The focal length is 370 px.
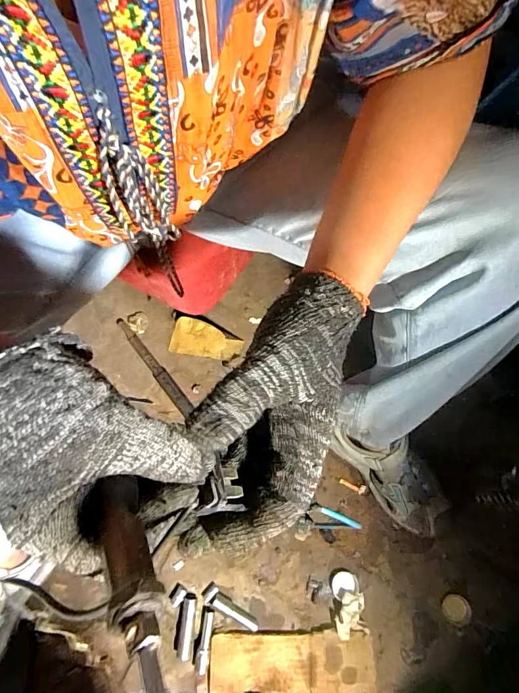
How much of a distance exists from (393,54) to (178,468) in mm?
306

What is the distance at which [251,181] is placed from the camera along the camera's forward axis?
40.4 centimetres

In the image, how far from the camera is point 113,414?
7.08 inches

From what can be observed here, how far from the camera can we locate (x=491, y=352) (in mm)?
380

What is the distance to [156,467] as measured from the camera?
0.186 m

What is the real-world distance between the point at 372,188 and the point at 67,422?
0.758ft

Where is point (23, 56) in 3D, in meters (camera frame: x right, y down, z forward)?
(-0.113, -0.139, 0.180)

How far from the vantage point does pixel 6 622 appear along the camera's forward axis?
516 mm

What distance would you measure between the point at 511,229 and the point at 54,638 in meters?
0.791

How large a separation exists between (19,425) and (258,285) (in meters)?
0.640

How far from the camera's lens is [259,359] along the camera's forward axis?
0.634ft

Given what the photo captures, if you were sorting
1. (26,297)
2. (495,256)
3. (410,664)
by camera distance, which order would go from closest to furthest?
(495,256), (26,297), (410,664)

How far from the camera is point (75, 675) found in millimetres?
564

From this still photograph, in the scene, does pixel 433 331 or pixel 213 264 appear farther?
pixel 213 264

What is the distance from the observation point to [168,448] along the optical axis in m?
0.187

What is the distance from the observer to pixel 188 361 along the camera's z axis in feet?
2.372

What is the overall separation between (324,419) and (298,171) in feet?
0.895

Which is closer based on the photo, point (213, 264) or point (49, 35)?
point (49, 35)

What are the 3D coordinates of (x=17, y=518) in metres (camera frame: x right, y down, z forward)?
(-0.103, 0.073, 0.159)

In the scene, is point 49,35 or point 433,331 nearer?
point 49,35

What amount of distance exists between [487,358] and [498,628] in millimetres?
482

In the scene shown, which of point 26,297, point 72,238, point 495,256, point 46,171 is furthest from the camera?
point 72,238

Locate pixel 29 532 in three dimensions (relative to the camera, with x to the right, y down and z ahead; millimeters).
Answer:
(-97, 79, 159)
